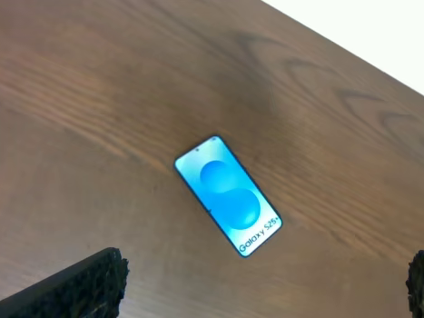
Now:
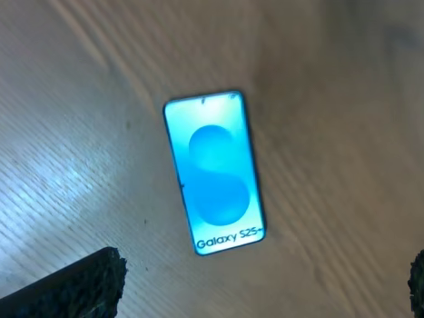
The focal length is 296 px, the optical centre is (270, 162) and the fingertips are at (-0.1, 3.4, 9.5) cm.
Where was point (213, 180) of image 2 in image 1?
[228, 197]
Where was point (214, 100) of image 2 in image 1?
[203, 146]
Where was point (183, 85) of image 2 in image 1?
[179, 146]
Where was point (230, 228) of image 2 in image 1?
[256, 226]
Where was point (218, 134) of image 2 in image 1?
[216, 165]
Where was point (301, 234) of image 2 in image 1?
[306, 212]
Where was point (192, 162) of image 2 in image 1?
[209, 190]
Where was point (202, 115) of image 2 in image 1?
[200, 158]
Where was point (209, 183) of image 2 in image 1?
[227, 200]
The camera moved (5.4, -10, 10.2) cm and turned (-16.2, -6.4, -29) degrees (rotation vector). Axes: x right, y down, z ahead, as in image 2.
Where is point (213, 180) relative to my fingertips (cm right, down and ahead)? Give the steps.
Same point in image 1: (228, 197)
Lens distortion: small
Corrected for the turn = (228, 197) rotated by (16.2, 6.4, 29) degrees = (269, 99)
Disparity in y = 99 − 180 = -81 px
Pixels from centre = 99 − 162 = -63 px
Depth = (focal length × move down − pixels from centre × move ahead) / disparity = (296 × (-10) − (-63) × 10.2) / (-81) = (-2960 − (-642.6)) / (-81) = -2317.4 / (-81) = 28.6 cm
Right of the camera = (x − centre x) × depth / focal length = (213 − 270) × 28.6 / 296 = -5.5 cm
Down from the camera = (y − centre y) × depth / focal length = (180 − 162) × 28.6 / 296 = 1.7 cm
From the fingertips = (right, down, depth) − fingertips = (-5.5, 1.7, 28.6) − (-0.1, 3.4, 9.5) = (-5.4, -1.7, 19.1) cm
Would closing now pinch that exact spot? no
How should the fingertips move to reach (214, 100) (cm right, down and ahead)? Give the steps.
Same point in image 1: (203, 146)
Lens distortion: small
Corrected for the turn = (203, 146) rotated by (16.2, 6.4, 29) degrees = (271, 38)
Disparity in y = 38 − 100 = -62 px
Pixels from centre = 38 − 162 = -124 px
Depth = (focal length × move down − pixels from centre × move ahead) / disparity = (296 × (-10) − (-124) × 10.2) / (-62) = (-2960 − (-1264.8)) / (-62) = -1695.2 / (-62) = 27.3 cm
Right of the camera = (x − centre x) × depth / focal length = (214 − 270) × 27.3 / 296 = -5.2 cm
Down from the camera = (y − centre y) × depth / focal length = (100 − 162) × 27.3 / 296 = -5.7 cm
From the fingertips = (right, down, depth) − fingertips = (-5.2, -5.7, 27.3) − (-0.1, 3.4, 9.5) = (-5.1, -9.1, 17.8) cm
Would closing now pinch that exact spot? no
